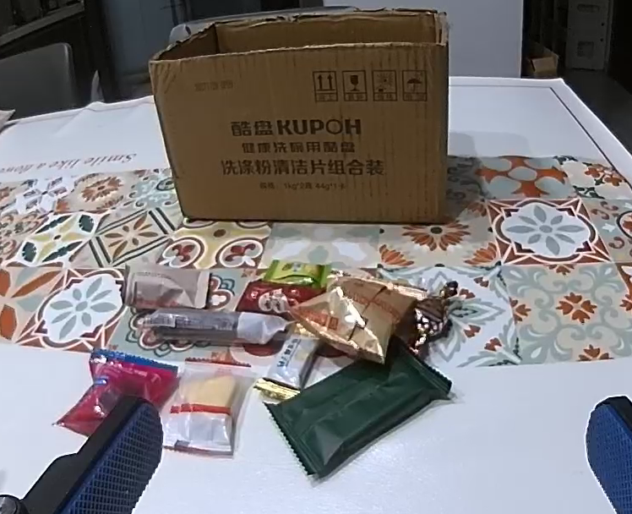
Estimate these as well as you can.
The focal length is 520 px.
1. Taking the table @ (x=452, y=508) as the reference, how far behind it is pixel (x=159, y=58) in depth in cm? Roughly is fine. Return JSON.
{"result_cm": 17}
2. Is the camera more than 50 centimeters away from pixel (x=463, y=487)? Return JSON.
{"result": false}
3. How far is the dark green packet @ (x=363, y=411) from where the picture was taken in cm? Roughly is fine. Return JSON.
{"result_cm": 27}
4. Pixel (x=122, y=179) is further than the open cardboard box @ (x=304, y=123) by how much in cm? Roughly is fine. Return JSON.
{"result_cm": 19}
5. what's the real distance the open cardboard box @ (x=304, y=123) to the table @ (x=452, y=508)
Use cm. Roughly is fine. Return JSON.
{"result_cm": 28}
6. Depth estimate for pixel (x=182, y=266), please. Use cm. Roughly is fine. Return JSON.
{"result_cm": 41}
